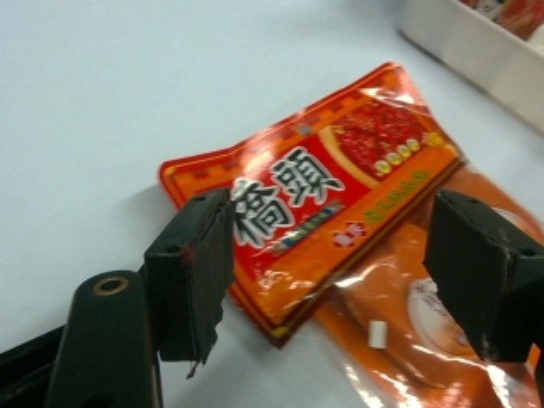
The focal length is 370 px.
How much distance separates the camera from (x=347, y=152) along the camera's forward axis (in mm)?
205

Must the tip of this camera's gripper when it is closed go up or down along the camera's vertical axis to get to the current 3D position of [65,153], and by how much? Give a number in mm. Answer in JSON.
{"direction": "up", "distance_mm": 32}

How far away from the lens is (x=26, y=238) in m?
0.156

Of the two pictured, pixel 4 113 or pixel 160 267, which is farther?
pixel 4 113

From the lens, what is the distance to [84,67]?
0.222 metres

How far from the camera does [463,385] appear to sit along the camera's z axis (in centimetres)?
13.5

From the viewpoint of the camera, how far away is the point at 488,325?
72 millimetres

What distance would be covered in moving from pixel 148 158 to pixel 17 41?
0.374 ft

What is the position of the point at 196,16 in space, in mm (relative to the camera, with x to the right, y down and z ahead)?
(-56, -141, 280)

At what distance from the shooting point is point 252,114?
0.751ft

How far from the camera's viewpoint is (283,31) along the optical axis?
0.967 ft

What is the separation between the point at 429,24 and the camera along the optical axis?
0.301m

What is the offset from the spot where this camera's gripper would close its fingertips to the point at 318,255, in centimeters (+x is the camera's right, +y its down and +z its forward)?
(0.3, 1.5, 5.0)

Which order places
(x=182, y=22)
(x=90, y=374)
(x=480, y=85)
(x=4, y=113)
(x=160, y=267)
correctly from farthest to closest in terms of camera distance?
(x=480, y=85)
(x=182, y=22)
(x=4, y=113)
(x=160, y=267)
(x=90, y=374)

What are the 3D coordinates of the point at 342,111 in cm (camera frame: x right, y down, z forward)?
(4.3, -5.6, 22.0)

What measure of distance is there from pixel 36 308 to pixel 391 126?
0.200m

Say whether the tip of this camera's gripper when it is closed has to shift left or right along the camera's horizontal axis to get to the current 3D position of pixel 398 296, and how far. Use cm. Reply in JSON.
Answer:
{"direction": "right", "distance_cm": 3.5}

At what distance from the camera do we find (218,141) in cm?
21.0

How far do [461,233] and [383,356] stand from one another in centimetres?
7.8

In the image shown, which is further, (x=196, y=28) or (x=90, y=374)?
(x=196, y=28)

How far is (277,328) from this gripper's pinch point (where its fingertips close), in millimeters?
53

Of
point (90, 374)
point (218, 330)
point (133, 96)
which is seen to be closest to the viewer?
point (90, 374)

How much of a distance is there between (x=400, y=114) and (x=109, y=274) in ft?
0.682

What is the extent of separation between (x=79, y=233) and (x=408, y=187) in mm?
161

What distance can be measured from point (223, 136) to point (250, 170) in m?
0.041

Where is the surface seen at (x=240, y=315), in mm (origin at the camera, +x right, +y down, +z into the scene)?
(-13, 46, 155)

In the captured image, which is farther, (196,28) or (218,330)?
(196,28)
